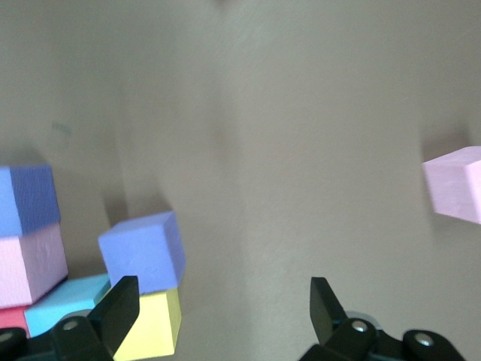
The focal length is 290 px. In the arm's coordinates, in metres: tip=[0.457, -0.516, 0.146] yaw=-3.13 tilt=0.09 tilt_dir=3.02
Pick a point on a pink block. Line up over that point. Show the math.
Pink block: pixel (32, 259)
Where the gripper would land: (220, 226)
Gap right in the image ≈ -0.170 m
Gap up in the image ≈ -0.013 m
Image right, in the arm's axes = (cos(yaw), sin(yaw)) = (cos(-3.13), sin(-3.13)) = (-1.000, -0.012)
Image up, in the arm's axes = (-sin(yaw), cos(yaw)) = (0.012, -1.000)
Move = gap right × image right + gap up × image up = -0.170 × (-1.000, -0.012) + (-0.013) × (0.012, -1.000) = (0.170, 0.015) m
Target = tip + move = (0.457, -0.516) + (0.170, 0.015) = (0.627, -0.501) m
Distance to move = √(0.170² + 0.015²) = 0.171 m
Already lined up (within 0.02 m)? 0.171 ≥ 0.02, so no
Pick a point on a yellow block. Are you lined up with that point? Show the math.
Yellow block: pixel (151, 338)
Where the gripper would land: (220, 226)
Gap right in the image ≈ -0.064 m
Gap up in the image ≈ -0.082 m
Image right, in the arm's axes = (cos(yaw), sin(yaw)) = (cos(-3.13), sin(-3.13)) = (-1.000, -0.012)
Image up, in the arm's axes = (-sin(yaw), cos(yaw)) = (0.012, -1.000)
Move = gap right × image right + gap up × image up = -0.064 × (-1.000, -0.012) + (-0.082) × (0.012, -1.000) = (0.063, 0.083) m
Target = tip + move = (0.457, -0.516) + (0.063, 0.083) = (0.520, -0.433) m
Distance to move = √(0.063² + 0.083²) = 0.104 m
Lined up (within 0.02 m)? 0.104 ≥ 0.02, so no
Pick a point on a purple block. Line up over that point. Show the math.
Purple block: pixel (28, 207)
Where the gripper would land: (220, 226)
Gap right in the image ≈ -0.172 m
Gap up in the image ≈ 0.034 m
Image right, in the arm's axes = (cos(yaw), sin(yaw)) = (cos(-3.13), sin(-3.13)) = (-1.000, -0.012)
Image up, in the arm's axes = (-sin(yaw), cos(yaw)) = (0.012, -1.000)
Move = gap right × image right + gap up × image up = -0.172 × (-1.000, -0.012) + 0.034 × (0.012, -1.000) = (0.172, -0.032) m
Target = tip + move = (0.457, -0.516) + (0.172, -0.032) = (0.629, -0.548) m
Distance to move = √(0.172² + (-0.032)²) = 0.175 m
Already lined up (within 0.02 m)? 0.175 ≥ 0.02, so no
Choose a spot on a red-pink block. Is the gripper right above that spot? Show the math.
Red-pink block: pixel (453, 174)
Where the gripper would land: (220, 226)
Gap right in the image ≈ 0.239 m
Gap up in the image ≈ 0.054 m
Image right, in the arm's axes = (cos(yaw), sin(yaw)) = (cos(-3.13), sin(-3.13)) = (-1.000, -0.012)
Image up, in the arm's axes = (-sin(yaw), cos(yaw)) = (0.012, -1.000)
Move = gap right × image right + gap up × image up = 0.239 × (-1.000, -0.012) + 0.054 × (0.012, -1.000) = (-0.238, -0.057) m
Target = tip + move = (0.457, -0.516) + (-0.238, -0.057) = (0.219, -0.573) m
Distance to move = √((-0.238)² + (-0.057)²) = 0.245 m
Lined up (within 0.02 m)? 0.245 ≥ 0.02, so no
